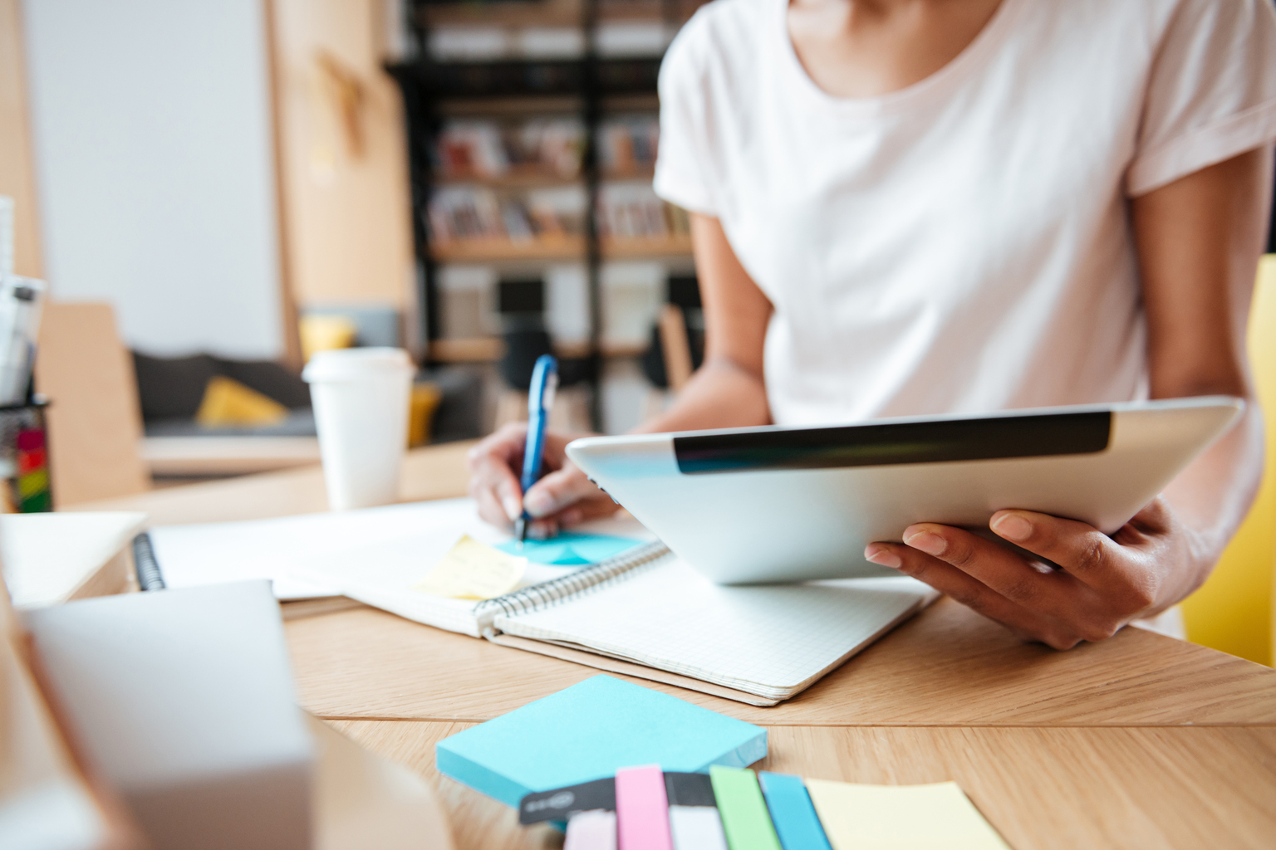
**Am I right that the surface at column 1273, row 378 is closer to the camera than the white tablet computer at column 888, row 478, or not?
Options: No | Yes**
No

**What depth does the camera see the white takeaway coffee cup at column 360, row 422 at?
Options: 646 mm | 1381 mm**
646 mm

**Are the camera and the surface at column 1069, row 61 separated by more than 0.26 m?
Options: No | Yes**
Yes

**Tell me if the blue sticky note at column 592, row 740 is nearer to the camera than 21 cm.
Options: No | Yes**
No

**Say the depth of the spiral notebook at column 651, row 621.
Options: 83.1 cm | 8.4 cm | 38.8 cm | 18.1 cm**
38.8 cm

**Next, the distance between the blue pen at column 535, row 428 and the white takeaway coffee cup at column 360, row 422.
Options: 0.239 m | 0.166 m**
0.166 m

